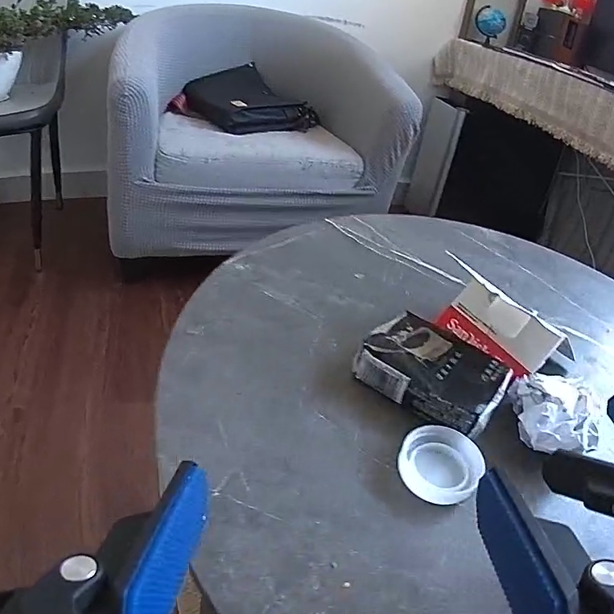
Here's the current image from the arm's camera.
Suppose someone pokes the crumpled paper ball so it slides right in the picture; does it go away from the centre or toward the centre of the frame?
away from the centre
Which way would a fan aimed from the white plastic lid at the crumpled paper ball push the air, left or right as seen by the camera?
right
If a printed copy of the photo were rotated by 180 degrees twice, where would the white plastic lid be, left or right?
right
